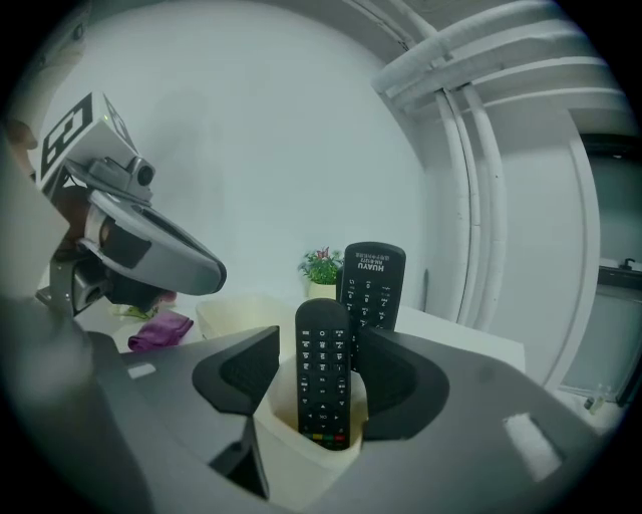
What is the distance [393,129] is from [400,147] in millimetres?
126

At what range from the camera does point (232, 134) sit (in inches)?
14.59

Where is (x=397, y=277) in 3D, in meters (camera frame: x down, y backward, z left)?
(0.017, -0.104, -0.057)

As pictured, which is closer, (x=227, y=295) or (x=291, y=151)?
(x=227, y=295)

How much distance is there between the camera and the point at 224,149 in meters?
0.37

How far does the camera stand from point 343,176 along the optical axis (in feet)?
1.92

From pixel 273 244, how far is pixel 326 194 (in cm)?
27.6

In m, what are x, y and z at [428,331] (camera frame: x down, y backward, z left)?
(0.188, -0.297, -0.262)

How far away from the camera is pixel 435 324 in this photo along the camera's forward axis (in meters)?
0.32

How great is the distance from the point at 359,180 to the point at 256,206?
45.7cm

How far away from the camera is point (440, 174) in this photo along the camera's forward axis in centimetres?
81.8

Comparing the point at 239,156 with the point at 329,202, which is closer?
the point at 239,156

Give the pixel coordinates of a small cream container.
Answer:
(289,443)

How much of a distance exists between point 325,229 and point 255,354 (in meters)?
0.53

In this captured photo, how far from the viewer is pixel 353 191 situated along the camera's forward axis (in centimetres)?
61.7

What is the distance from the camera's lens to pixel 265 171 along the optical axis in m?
0.44

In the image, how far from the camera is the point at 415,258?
0.91 metres

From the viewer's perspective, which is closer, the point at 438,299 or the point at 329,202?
the point at 329,202
